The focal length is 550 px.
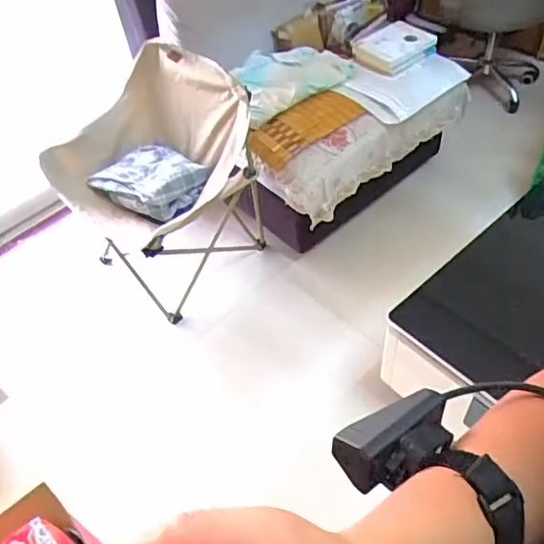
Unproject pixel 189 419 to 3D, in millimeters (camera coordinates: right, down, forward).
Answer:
(-290, 517, 1913)

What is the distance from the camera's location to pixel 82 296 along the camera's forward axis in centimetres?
209.2

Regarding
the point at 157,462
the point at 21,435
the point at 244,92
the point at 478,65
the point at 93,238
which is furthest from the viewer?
the point at 478,65

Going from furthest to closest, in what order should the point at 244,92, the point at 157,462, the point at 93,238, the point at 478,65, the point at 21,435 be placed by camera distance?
the point at 478,65 > the point at 93,238 > the point at 157,462 > the point at 21,435 > the point at 244,92

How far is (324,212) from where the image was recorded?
1.744m

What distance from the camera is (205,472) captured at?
190.9cm

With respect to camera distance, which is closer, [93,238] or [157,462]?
[157,462]

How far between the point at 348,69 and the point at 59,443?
1572mm

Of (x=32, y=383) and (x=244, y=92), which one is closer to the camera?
(x=244, y=92)

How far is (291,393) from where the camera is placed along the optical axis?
1948mm

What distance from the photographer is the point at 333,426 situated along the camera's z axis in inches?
76.75

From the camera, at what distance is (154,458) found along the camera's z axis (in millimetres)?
1860

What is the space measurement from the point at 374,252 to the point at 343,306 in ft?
0.803

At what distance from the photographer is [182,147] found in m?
1.832

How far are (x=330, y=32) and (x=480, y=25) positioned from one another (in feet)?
1.962

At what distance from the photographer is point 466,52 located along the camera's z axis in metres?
2.379

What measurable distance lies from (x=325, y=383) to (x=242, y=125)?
3.081 ft

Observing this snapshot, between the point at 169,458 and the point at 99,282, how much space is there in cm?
69.5

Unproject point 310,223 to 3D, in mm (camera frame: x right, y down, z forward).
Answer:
(125, -156, 1762)

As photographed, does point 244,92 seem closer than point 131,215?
Yes

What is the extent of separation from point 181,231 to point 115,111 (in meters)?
0.482

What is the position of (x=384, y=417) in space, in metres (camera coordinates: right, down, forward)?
(0.066, 0.085, 0.320)

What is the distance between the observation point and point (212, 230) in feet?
5.950
